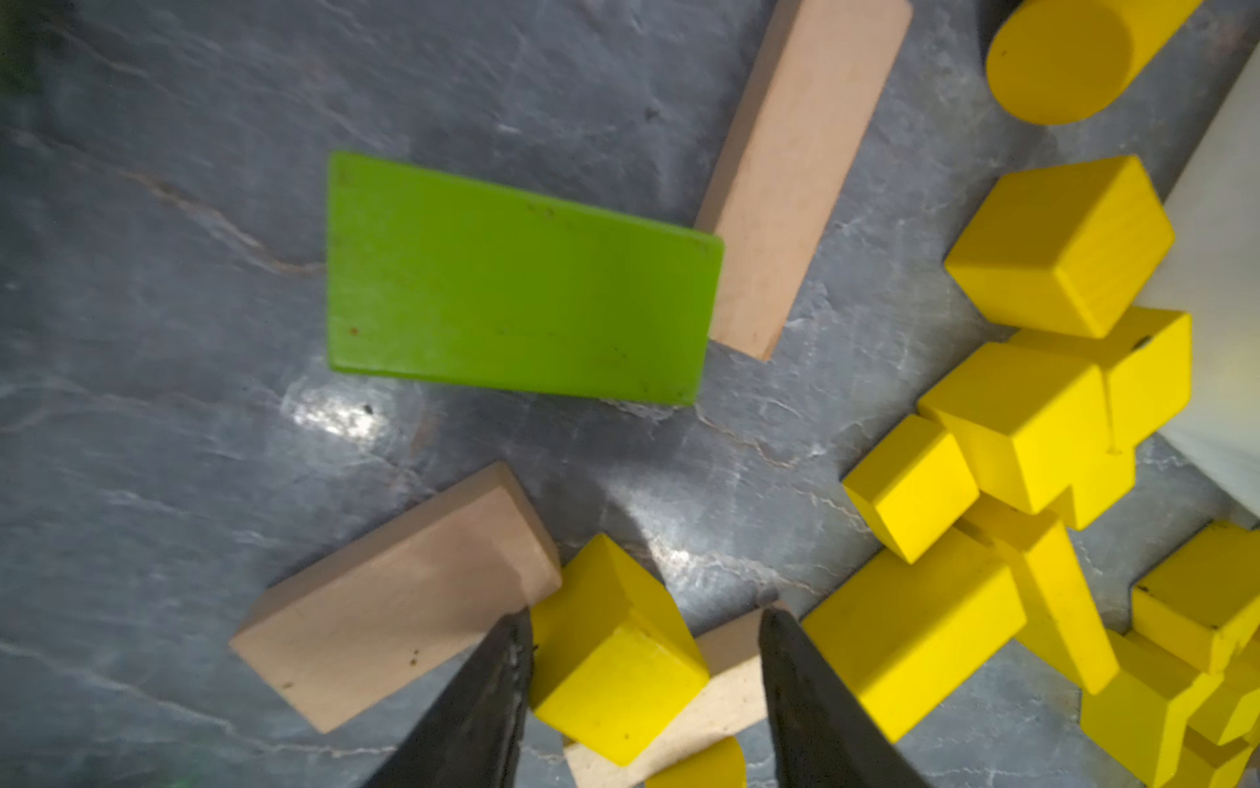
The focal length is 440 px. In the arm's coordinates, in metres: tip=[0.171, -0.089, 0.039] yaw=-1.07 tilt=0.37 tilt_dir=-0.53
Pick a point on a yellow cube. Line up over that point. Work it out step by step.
Yellow cube: at (613, 655)
Spot straight below the gripper: (635, 638)
Offset right in the image ≈ -0.005 m
Offset up in the image ≈ 0.001 m
Image right, in the arm's axes = (cos(yaw), sin(yaw)) = (cos(-1.07), sin(-1.07)) = (0.480, -0.877)
Image up, in the arm's axes = (-sin(yaw), cos(yaw)) = (0.877, 0.480)
Move = offset right × image right + offset up × image up = -0.005 × (0.480, -0.877) + 0.001 × (0.877, 0.480) = (-0.002, 0.005) m
Goal = tip + move = (0.171, -0.089) + (-0.002, 0.005) = (0.169, -0.084) m
Distance to move = √((-0.002)² + 0.005²) = 0.005 m
Lined up already (within 0.02 m)? 0.005 < 0.02, so yes
